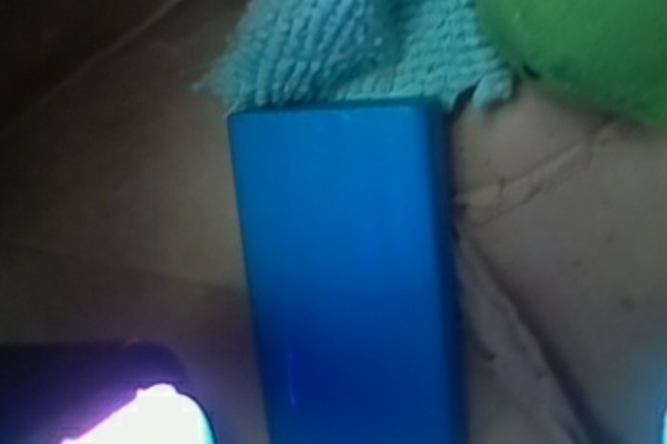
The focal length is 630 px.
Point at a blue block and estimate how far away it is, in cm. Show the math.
Position in the image: (342, 185)
Edge pixels: (254, 315), (455, 298)
Apparent span = sqrt((455 - 254)**2 + (315 - 298)**2) = 202 px
True span ~ 3.8 cm
Distance from the camera = focal length * true span / apparent span = 630 * 3.8 / 202 = 11.9 cm
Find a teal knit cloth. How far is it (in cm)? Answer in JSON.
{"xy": [363, 14], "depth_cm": 10.3}
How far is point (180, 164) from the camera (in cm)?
14.9
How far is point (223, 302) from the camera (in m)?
0.15
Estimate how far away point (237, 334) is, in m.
0.14
